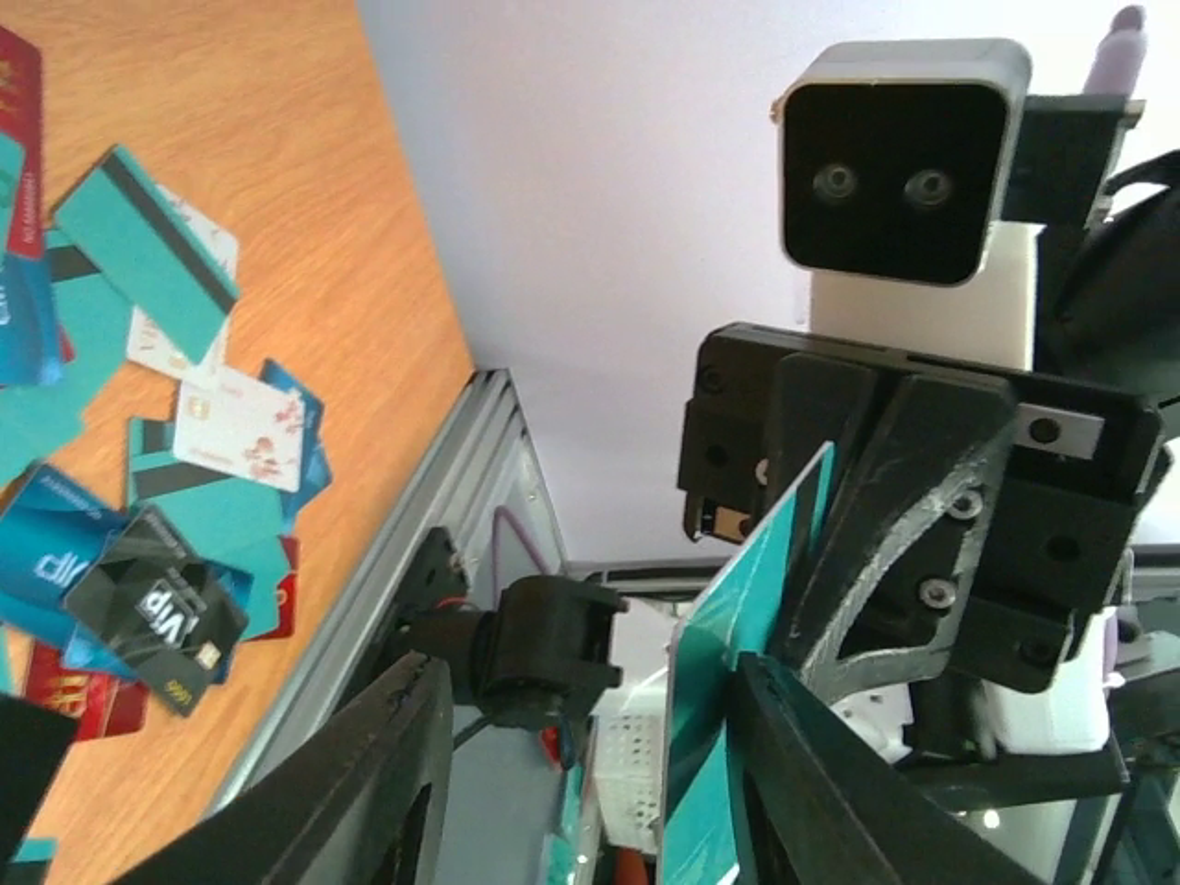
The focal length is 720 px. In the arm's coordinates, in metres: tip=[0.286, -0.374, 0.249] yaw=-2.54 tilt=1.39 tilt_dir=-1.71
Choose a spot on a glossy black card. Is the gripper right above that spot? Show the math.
Glossy black card: at (153, 600)
Going straight down, the gripper lands at: (589, 692)
Error right in the picture ≈ 0.148 m (measured in the arm's xy plane; from this camera angle, the point appears left of the landing spot)
Error up in the picture ≈ 0.038 m
Picture right, in the arm's axes = (cos(yaw), sin(yaw)) = (cos(-2.54), sin(-2.54)) = (-0.824, -0.566)
Picture up, in the arm's axes = (-sin(yaw), cos(yaw)) = (0.566, -0.824)
Move = error right × picture right + error up × picture up = 0.148 × (-0.824, -0.566) + 0.038 × (0.566, -0.824) = (-0.100, -0.115) m
New position = tip + move = (0.286, -0.374) + (-0.100, -0.115) = (0.186, -0.489) m
Length of the move = √((-0.100)² + (-0.115)²) = 0.152 m
Lined up (within 0.02 m)? 0.152 ≥ 0.02, so no
